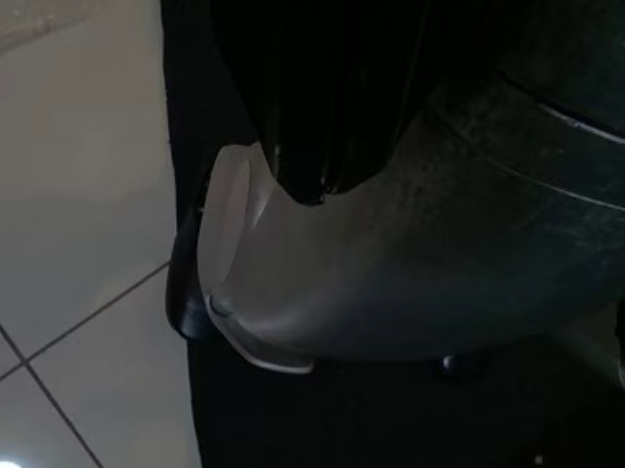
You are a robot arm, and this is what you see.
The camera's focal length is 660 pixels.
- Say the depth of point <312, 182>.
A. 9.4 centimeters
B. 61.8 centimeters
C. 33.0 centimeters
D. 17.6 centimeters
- A
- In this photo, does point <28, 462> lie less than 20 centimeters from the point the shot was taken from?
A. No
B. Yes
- A
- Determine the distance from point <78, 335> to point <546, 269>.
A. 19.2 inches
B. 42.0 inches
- A
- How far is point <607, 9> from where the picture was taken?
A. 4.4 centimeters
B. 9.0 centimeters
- B
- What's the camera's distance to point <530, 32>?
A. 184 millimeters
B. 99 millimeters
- B
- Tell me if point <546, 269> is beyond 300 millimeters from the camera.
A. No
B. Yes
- A
